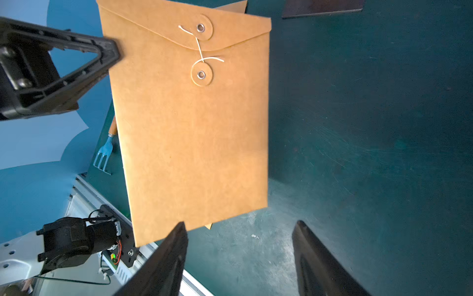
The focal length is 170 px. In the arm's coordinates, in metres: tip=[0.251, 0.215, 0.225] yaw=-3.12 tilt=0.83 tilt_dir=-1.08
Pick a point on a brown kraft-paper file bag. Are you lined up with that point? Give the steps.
Brown kraft-paper file bag: pixel (189, 128)
Going straight down, the gripper lands at: (294, 201)
Gap right in the image ~ -0.069 m
Gap up in the image ~ 0.077 m
Image right, in the arm's axes = (cos(yaw), sin(yaw)) = (cos(-3.12), sin(-3.12)) = (-1.000, -0.022)
Image up, in the arm's axes = (-sin(yaw), cos(yaw)) = (0.022, -1.000)
Move = gap right * image right + gap up * image up = -0.069 * (-1.000, -0.022) + 0.077 * (0.022, -1.000) = (0.071, -0.075) m
Goal = tip + move = (0.251, 0.215) + (0.071, -0.075) = (0.322, 0.140) m
Distance to move = sqrt(0.071**2 + (-0.075)**2) = 0.103 m
Lined up (within 0.02 m)? 0.103 >= 0.02, so no
